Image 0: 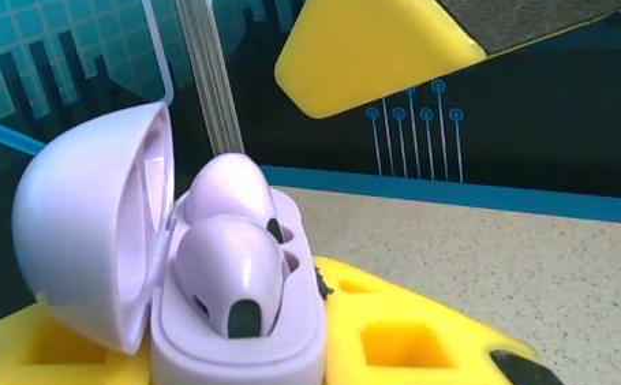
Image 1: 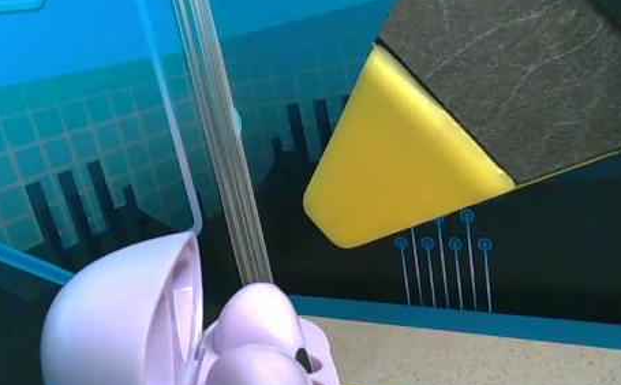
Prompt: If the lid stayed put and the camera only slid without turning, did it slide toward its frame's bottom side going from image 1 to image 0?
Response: yes

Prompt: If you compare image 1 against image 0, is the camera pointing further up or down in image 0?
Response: down

